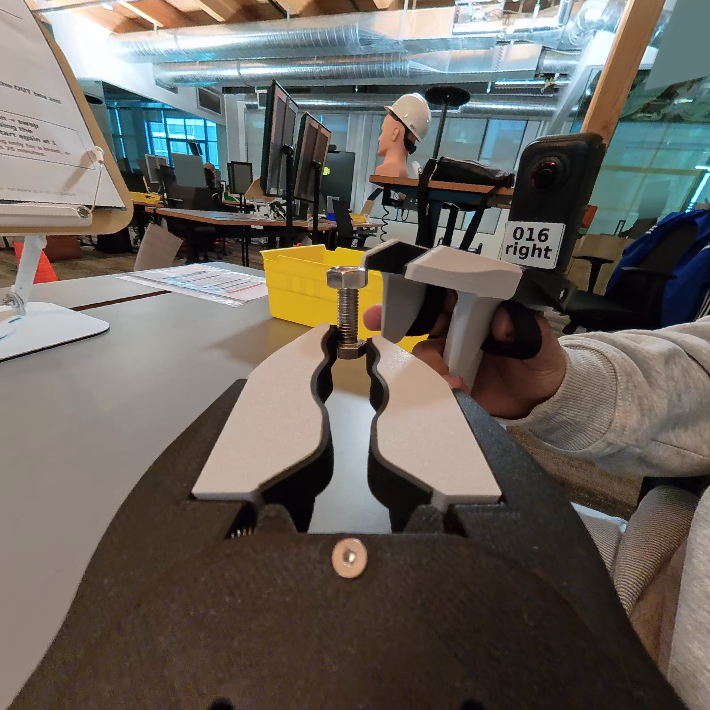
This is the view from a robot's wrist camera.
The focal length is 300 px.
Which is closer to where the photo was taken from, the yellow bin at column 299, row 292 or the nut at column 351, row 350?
the nut
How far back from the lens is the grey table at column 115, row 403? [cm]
It's about 26.1 cm away.
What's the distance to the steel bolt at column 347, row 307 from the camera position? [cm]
Depth: 13.1 cm.
